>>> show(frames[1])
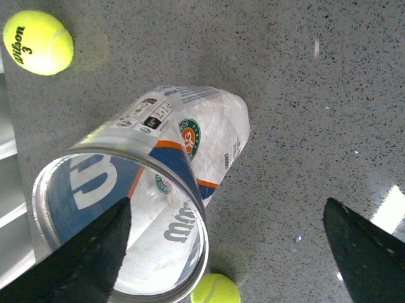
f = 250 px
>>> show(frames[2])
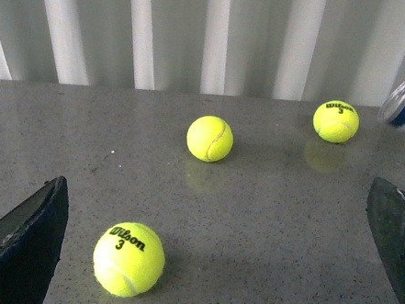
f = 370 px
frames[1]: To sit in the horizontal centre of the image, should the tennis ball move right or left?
right

